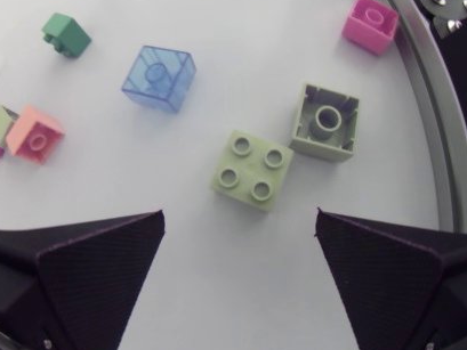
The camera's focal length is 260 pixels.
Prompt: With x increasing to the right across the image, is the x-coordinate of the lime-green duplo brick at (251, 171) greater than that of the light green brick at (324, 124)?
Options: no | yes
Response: no

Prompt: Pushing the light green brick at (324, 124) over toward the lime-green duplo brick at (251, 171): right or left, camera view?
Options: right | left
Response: left

